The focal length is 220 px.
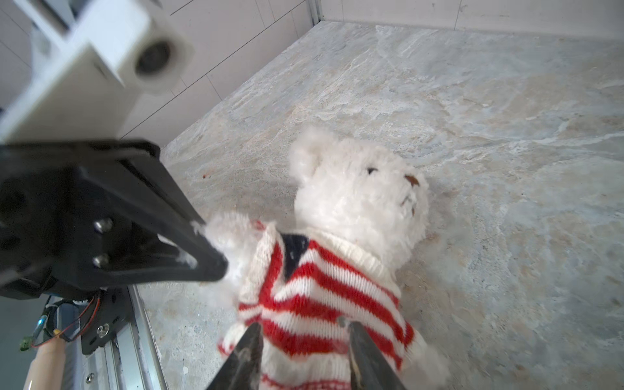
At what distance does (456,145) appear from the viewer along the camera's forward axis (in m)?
0.294

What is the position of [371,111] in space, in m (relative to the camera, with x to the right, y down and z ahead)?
(0.121, -0.157, 0.377)

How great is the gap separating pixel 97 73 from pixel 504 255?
0.329m

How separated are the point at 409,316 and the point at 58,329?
463mm

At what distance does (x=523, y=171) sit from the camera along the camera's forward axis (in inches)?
9.90

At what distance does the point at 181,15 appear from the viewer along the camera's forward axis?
19.60 inches

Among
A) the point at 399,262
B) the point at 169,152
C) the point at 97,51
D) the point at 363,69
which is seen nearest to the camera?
the point at 97,51

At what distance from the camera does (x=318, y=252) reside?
0.428 ft

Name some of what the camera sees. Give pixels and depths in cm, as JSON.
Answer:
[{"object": "red-and-white striped knit sweater", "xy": [320, 286], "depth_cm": 11.9}]

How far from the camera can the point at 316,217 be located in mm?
170

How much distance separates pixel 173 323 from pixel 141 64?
0.291m

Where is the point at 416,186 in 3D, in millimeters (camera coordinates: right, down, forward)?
(88, -16, 167)

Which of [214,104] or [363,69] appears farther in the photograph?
[214,104]

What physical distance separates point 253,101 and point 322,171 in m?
0.415

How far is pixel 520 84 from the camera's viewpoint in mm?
313

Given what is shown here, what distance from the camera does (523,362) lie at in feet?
0.577

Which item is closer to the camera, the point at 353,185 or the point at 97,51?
the point at 97,51

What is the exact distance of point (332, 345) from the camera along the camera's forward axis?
10.7 centimetres
